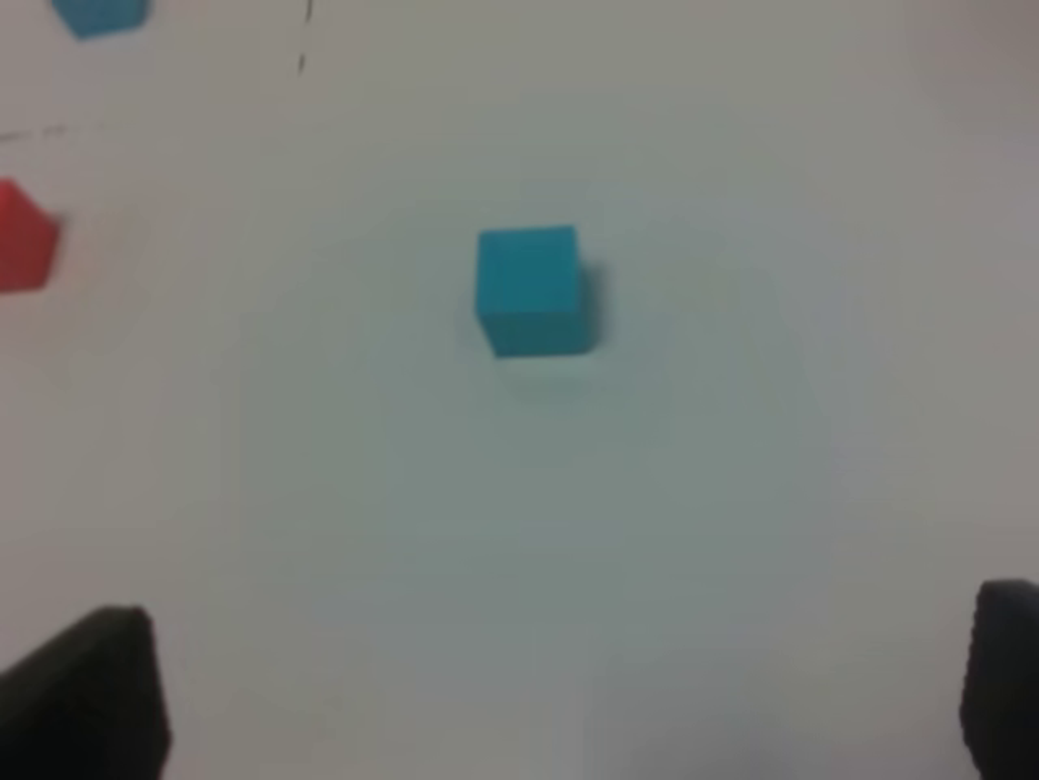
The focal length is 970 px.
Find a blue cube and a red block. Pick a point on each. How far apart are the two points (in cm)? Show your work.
Blue cube: at (531, 307), depth ≈ 37.7 cm
Red block: at (26, 228), depth ≈ 46.8 cm
Difference in the image plane ≈ 24.2 cm
Depth difference = 46.8 − 37.7 = 9.1 cm
Distance = √(difference in the image plane² + depth difference²) = √(24.2² + 9.1²) = 25.9 cm
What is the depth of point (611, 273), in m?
0.425
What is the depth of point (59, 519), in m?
0.410
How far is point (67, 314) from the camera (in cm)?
46.5
